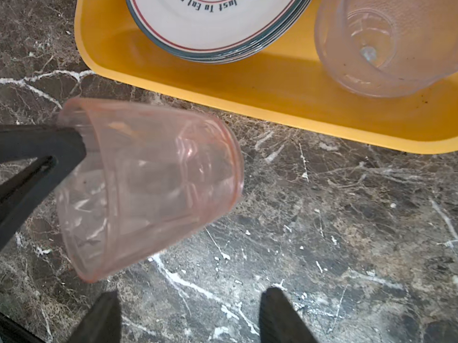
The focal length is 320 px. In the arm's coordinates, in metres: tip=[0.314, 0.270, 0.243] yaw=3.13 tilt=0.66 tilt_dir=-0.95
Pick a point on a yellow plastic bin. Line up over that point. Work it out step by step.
Yellow plastic bin: pixel (277, 86)
Going straight down, the gripper lands at: (287, 192)
Error right in the image ≈ -0.007 m
Error up in the image ≈ 0.095 m
Image right, in the arm's axes = (cos(yaw), sin(yaw)) = (cos(3.13), sin(3.13)) = (-1.000, 0.012)
Image up, in the arm's axes = (-sin(yaw), cos(yaw)) = (-0.012, -1.000)
Move = error right × image right + error up × image up = -0.007 × (-1.000, 0.012) + 0.095 × (-0.012, -1.000) = (0.006, -0.095) m
Goal = tip + move = (0.314, 0.270) + (0.006, -0.095) = (0.320, 0.175) m
Distance to move = √(0.006² + (-0.095)²) = 0.095 m
Already lined up (within 0.02 m)? 0.095 ≥ 0.02, so no
